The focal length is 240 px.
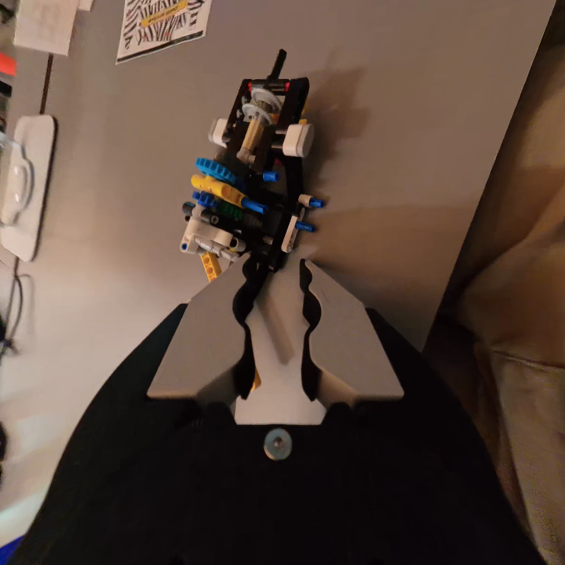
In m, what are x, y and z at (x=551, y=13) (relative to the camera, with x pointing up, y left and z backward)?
(0.120, -0.120, -0.106)

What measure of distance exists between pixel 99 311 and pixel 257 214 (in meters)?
0.242

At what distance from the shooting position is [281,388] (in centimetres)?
16.4

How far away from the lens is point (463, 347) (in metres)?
0.122

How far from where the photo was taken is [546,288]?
0.352ft

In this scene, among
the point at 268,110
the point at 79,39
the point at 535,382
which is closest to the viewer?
the point at 535,382

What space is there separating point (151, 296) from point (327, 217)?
18.6cm

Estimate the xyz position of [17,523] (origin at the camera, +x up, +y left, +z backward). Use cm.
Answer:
(-36.4, 40.1, -35.8)

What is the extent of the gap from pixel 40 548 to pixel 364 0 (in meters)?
0.259

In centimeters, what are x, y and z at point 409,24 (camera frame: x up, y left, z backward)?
(14.5, -7.1, -13.3)

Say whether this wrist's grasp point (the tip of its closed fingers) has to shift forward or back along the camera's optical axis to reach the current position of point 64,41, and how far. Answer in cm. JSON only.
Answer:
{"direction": "forward", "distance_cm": 19.0}

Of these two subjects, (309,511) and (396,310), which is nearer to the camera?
(309,511)

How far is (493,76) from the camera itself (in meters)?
0.115

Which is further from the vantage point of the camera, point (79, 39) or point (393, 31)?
point (79, 39)

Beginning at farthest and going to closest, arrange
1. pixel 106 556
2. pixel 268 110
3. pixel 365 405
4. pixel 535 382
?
1. pixel 268 110
2. pixel 535 382
3. pixel 365 405
4. pixel 106 556

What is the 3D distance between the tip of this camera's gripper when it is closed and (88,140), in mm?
335

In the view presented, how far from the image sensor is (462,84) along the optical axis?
12.1 centimetres

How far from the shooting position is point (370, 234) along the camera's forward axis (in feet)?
0.459

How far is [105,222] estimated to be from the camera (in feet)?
0.909

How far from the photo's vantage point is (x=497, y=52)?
11.5 cm

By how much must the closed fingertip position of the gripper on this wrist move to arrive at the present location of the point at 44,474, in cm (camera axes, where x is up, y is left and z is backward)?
(-27.6, 32.4, -17.0)

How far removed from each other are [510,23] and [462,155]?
2.43 inches

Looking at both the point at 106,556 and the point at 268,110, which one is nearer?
the point at 106,556

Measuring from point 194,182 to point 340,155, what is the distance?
9.1cm

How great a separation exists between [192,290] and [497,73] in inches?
9.07

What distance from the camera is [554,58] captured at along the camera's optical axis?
108 mm

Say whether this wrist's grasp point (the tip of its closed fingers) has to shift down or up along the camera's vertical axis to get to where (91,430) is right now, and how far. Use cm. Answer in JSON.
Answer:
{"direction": "down", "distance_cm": 4.9}
